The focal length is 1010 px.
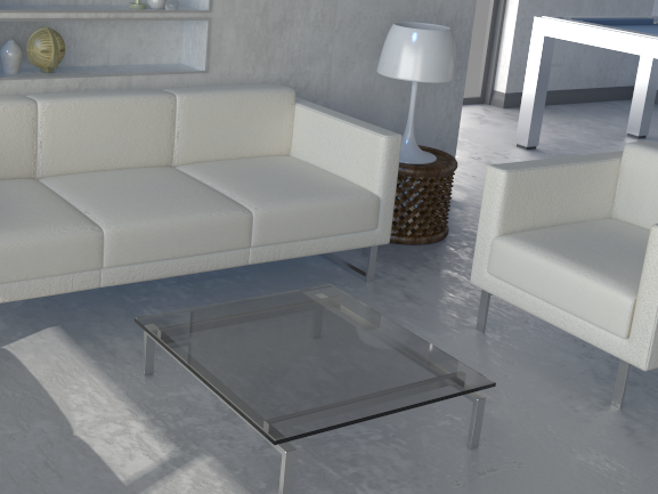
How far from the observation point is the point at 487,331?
3.67 meters

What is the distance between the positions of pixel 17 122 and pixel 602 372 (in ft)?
7.17

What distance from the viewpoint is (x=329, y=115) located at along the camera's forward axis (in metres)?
4.07

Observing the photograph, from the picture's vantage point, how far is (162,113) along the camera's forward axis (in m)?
3.87

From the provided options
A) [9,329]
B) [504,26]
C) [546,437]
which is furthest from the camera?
[504,26]

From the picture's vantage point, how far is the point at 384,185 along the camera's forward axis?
3872mm

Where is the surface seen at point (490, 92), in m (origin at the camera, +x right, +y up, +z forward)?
(1.22, 1.17, 7.74)

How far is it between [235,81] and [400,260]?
1037mm

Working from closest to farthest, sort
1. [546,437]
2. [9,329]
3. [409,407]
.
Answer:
[409,407], [546,437], [9,329]

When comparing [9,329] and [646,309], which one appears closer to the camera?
[646,309]

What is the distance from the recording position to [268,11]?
14.0ft

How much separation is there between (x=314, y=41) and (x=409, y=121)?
21.8 inches

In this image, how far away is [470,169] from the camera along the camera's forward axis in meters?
5.84

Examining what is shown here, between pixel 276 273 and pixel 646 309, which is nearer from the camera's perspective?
pixel 646 309

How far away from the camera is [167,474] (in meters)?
2.59

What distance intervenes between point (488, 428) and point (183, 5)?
228 cm

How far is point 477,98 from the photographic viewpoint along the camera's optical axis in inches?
305

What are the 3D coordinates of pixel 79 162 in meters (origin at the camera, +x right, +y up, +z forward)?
(-0.94, 0.32, 3.73)

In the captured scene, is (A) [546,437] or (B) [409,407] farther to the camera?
(A) [546,437]

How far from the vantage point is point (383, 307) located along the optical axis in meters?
3.78

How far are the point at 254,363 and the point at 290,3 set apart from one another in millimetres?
2059

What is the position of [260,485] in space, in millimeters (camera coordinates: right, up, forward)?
(-175, -601, 2587)

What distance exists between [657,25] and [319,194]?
12.4ft
